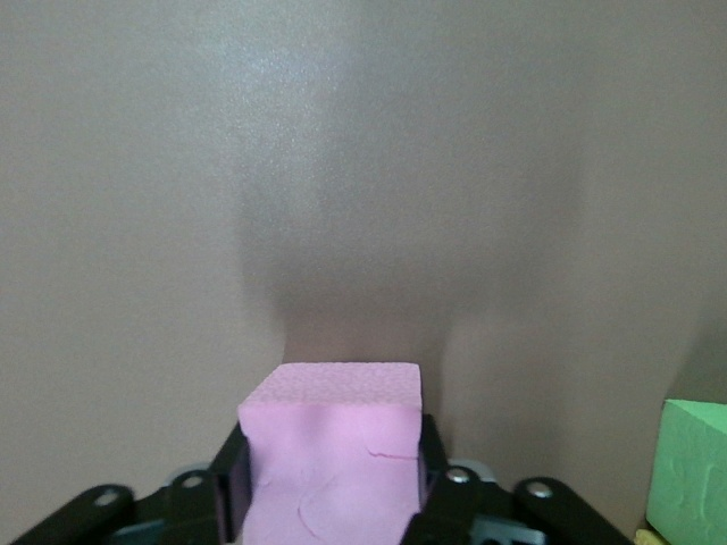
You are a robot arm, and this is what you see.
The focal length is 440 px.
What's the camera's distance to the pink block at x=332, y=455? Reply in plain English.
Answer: The estimated depth of the pink block at x=332, y=455 from the camera is 13.7 cm.
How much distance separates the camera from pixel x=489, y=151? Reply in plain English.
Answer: The depth of pixel x=489, y=151 is 18.9 cm.
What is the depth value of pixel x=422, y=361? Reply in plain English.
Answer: The z-distance from the camera to pixel x=422, y=361 is 19.7 cm.
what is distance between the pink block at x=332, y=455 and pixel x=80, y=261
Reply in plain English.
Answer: A string stretched from the pink block at x=332, y=455 to pixel x=80, y=261 would measure 13.8 cm.
